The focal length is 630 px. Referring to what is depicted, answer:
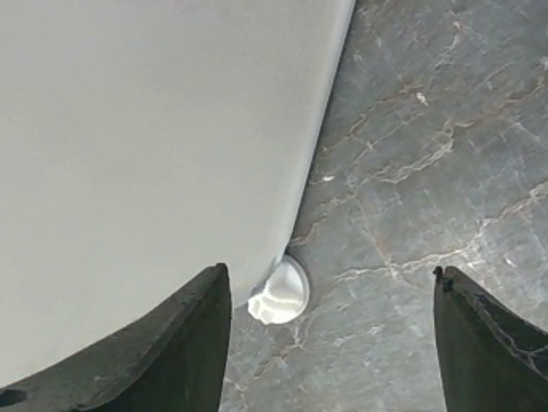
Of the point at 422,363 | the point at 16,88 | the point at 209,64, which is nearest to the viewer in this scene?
the point at 16,88

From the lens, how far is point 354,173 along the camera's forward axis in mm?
288

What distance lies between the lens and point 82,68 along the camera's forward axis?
0.171 m

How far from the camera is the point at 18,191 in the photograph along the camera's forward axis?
17.0cm

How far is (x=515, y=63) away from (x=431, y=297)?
107mm

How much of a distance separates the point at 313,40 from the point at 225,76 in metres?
0.054

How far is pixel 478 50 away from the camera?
0.247 meters

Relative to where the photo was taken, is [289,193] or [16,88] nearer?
[16,88]

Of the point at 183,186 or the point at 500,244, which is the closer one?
the point at 183,186

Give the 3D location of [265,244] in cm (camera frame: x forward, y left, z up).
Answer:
(28.9, 0.3, -1.8)

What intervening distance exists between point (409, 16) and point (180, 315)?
0.633ft

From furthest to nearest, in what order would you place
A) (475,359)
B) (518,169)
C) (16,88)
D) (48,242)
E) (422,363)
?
(422,363)
(518,169)
(48,242)
(16,88)
(475,359)

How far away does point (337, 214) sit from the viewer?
297 mm

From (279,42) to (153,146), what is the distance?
0.221ft

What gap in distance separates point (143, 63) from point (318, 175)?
0.130m

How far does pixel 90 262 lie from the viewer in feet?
0.660

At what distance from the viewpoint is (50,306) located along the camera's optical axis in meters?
0.195

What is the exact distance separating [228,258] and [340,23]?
11.1cm

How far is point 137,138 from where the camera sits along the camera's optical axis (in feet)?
0.646

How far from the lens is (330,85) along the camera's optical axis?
28.3 cm

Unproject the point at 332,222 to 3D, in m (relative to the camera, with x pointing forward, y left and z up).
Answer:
(0.299, -0.028, -0.008)

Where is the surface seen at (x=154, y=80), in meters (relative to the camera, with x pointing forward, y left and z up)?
(0.193, 0.035, 0.037)

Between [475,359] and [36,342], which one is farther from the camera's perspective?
[36,342]
